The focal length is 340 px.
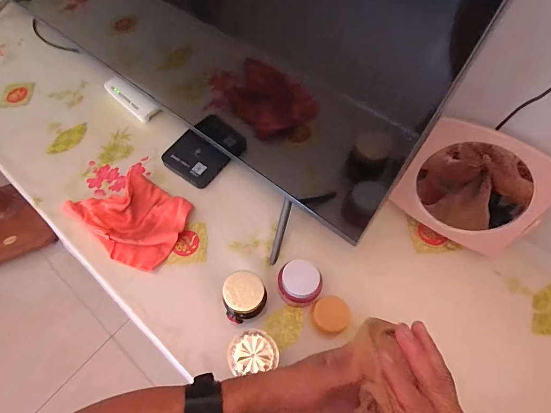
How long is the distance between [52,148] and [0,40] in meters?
0.448

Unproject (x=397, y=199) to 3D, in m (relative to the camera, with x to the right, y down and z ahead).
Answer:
(0.194, -0.012, 0.576)

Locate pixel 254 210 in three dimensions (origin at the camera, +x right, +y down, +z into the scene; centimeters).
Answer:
(-3.9, 0.7, 61.4)

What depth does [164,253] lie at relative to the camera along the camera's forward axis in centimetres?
57.2

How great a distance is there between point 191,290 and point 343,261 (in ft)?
0.846

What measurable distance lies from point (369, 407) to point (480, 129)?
1.264ft

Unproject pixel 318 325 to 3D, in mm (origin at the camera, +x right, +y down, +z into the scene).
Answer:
(58, 167, 490)

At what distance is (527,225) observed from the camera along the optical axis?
0.517 metres

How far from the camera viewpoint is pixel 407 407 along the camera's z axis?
292 mm

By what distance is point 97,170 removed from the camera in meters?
0.650

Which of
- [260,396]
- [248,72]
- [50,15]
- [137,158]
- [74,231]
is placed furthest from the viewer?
[50,15]

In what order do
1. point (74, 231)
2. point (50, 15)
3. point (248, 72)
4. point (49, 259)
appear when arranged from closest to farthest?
point (74, 231) → point (248, 72) → point (50, 15) → point (49, 259)

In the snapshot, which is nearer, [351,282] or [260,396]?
[260,396]

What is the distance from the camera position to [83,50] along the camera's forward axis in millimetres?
780

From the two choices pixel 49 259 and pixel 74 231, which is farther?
pixel 49 259

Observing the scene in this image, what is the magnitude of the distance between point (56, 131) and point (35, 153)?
0.210ft

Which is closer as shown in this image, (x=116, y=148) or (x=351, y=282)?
(x=351, y=282)

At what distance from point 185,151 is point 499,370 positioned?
2.340ft

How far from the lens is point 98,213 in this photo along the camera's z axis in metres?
0.586

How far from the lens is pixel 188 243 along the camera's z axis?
582 mm

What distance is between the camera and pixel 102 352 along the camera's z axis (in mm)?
1252

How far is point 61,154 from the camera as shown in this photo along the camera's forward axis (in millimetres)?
677

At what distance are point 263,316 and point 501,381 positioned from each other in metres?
0.482
